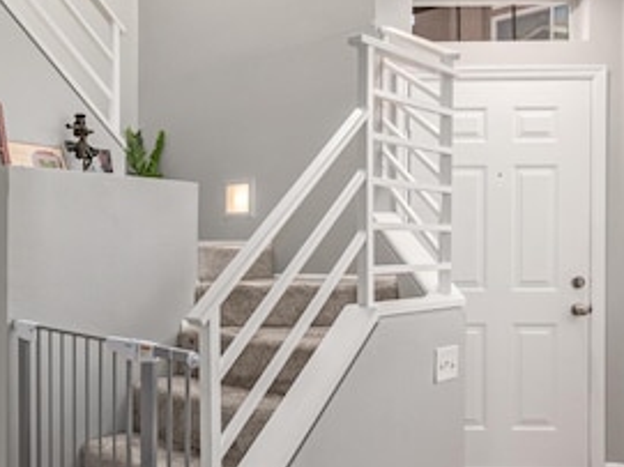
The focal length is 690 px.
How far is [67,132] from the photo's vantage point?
329 centimetres

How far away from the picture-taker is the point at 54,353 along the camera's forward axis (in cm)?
254

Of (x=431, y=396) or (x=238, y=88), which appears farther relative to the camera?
(x=238, y=88)

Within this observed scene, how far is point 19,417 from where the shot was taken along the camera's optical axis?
93.7 inches

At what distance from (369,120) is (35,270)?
4.35 ft

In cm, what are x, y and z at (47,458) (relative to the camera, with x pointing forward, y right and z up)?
(248, -102, -88)

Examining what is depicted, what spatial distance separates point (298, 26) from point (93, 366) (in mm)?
2345

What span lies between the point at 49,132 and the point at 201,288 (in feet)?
3.56

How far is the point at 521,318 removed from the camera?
4084mm

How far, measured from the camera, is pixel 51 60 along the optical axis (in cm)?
320

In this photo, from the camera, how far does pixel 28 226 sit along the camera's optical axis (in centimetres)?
242

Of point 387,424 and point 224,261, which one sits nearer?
point 387,424

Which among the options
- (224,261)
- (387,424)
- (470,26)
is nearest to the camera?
(387,424)

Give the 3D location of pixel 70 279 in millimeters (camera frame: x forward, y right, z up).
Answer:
(2564, -953, -181)

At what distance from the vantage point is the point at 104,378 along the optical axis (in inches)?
107

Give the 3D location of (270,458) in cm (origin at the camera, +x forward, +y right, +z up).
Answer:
(196, -13, -65)

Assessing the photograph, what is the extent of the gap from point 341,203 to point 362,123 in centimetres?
31

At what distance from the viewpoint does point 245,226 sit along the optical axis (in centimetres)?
427

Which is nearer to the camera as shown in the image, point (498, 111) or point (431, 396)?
point (431, 396)

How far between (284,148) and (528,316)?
162 cm

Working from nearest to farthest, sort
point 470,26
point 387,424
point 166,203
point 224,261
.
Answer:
point 387,424 → point 166,203 → point 224,261 → point 470,26

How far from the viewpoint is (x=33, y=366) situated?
7.88ft

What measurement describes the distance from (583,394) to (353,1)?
2460mm
